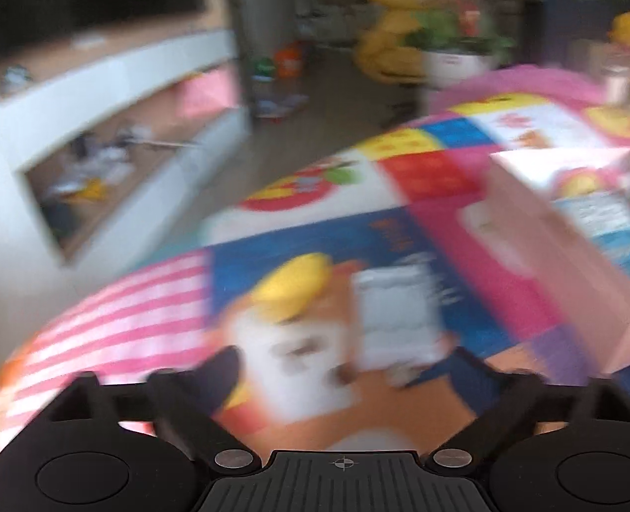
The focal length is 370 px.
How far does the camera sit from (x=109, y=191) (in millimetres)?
1272

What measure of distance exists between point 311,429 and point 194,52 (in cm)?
192.6

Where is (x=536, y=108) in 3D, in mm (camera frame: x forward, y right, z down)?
(520, 375, -257)

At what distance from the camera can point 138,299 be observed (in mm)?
293

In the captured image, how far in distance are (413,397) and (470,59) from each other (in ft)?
3.808

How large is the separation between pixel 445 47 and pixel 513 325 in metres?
1.152

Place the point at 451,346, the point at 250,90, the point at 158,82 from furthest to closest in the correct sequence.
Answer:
the point at 250,90, the point at 158,82, the point at 451,346

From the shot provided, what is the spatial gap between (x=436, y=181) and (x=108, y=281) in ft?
3.660

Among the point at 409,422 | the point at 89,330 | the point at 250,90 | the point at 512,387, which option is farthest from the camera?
the point at 250,90

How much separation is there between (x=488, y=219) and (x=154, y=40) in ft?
6.000

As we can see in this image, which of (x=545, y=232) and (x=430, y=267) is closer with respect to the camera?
(x=545, y=232)

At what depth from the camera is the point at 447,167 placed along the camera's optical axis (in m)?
0.409

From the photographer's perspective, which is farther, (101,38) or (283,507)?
(101,38)

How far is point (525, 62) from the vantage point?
6.478 feet

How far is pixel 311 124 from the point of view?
2307 millimetres

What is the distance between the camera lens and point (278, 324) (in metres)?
0.257

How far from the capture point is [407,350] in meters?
0.214

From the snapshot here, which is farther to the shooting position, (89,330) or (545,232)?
(89,330)

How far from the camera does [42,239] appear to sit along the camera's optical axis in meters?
0.835

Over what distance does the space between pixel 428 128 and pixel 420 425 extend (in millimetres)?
432

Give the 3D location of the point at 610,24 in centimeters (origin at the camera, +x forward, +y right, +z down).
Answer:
(137.3, 176.5, -144.8)

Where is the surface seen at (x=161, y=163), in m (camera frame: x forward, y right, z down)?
(1.432, -0.645, -0.386)

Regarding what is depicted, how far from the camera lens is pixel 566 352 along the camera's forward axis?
0.636ft
